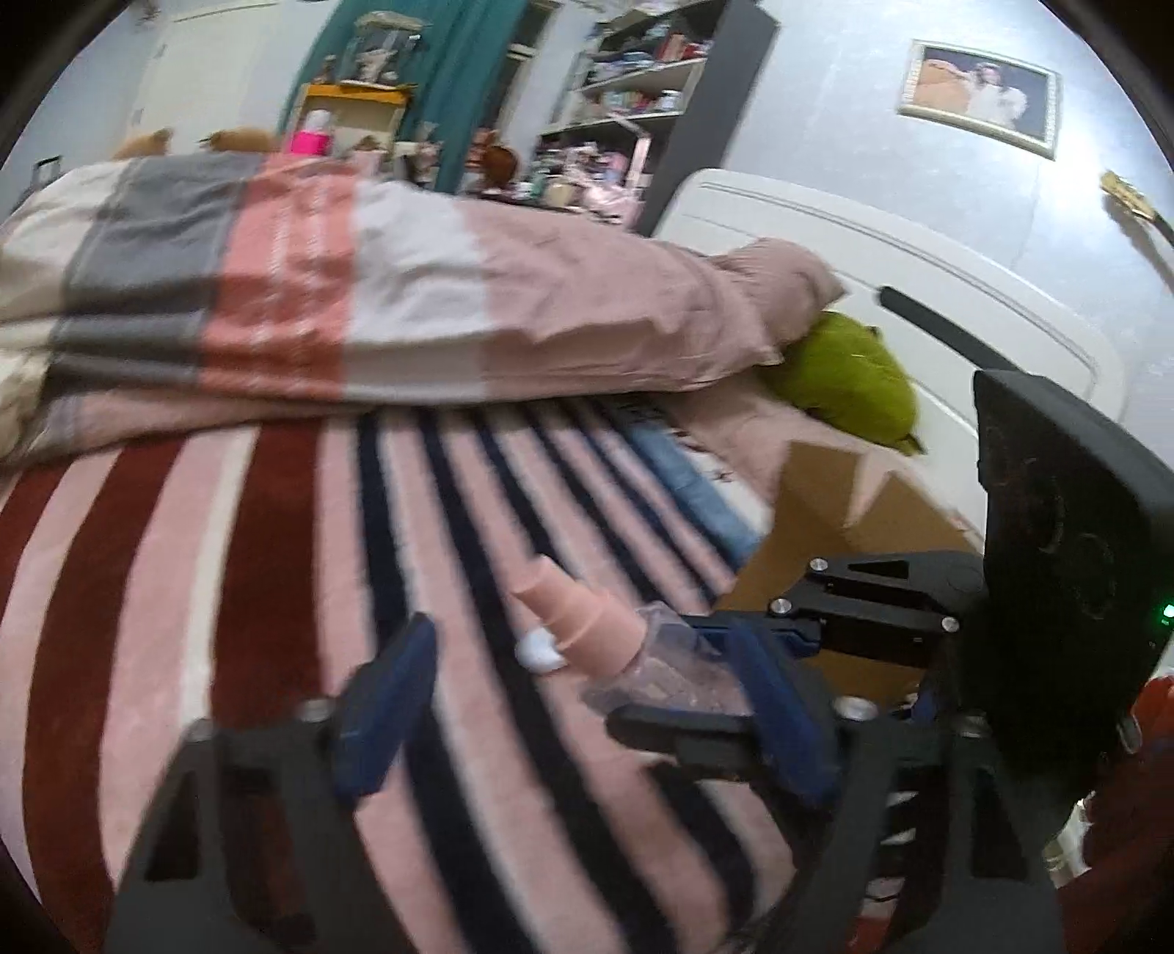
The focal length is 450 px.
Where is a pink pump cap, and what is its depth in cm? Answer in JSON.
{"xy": [596, 630], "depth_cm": 13.0}
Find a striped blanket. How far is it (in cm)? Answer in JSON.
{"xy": [221, 574], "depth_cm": 22.6}
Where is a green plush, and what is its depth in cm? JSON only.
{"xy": [837, 372], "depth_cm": 69.0}
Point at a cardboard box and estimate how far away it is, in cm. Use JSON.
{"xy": [821, 518], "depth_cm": 23.5}
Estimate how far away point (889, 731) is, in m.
0.07
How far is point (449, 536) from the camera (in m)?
0.35
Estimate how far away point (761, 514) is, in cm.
55.5
